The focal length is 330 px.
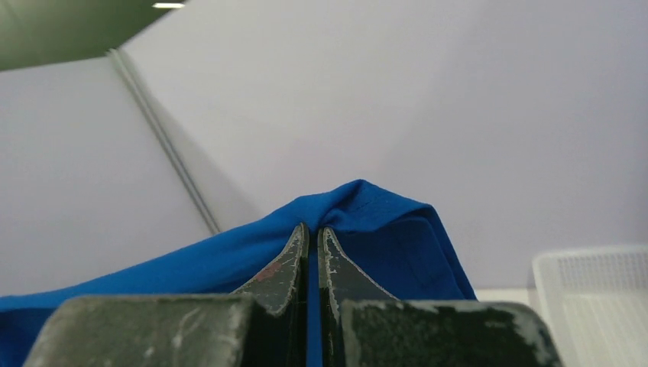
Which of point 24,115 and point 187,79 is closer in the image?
point 24,115

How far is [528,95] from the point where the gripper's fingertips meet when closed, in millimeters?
651

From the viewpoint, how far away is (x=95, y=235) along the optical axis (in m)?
0.837

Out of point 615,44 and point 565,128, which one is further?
point 565,128

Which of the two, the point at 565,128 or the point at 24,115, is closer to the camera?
the point at 565,128

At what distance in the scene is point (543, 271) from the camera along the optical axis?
0.725m

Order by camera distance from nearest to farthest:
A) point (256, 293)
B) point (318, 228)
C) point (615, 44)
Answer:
point (256, 293), point (318, 228), point (615, 44)

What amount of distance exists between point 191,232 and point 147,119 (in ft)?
1.258

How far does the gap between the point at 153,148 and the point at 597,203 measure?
3.789 feet

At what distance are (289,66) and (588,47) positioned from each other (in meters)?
0.588

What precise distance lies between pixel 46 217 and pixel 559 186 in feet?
3.739

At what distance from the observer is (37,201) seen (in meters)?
0.746

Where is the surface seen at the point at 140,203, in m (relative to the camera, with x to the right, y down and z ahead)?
(-0.534, 0.052, 0.956)

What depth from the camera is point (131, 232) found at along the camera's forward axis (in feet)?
3.018

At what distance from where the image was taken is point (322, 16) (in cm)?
70.9

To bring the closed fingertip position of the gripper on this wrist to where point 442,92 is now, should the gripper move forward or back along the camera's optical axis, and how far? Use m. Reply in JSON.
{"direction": "forward", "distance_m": 0.538}

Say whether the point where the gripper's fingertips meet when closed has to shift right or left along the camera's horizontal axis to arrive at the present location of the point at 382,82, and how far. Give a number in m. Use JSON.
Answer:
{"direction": "right", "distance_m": 0.131}

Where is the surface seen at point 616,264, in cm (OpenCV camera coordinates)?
(61.8, 16.6, 69.1)

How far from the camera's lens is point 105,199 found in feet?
2.868

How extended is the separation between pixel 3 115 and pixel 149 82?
35.5 cm

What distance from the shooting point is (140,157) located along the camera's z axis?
97.9 centimetres

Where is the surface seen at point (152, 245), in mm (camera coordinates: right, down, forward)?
(-506, 177, 966)

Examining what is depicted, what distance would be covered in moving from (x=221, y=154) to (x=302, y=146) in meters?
0.280

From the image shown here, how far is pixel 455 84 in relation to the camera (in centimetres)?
67.0

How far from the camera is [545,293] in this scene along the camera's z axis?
2.224ft

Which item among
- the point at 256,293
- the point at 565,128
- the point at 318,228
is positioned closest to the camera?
the point at 256,293

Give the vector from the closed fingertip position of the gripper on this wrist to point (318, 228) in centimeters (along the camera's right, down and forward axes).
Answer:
(0.1, -0.2, -0.7)
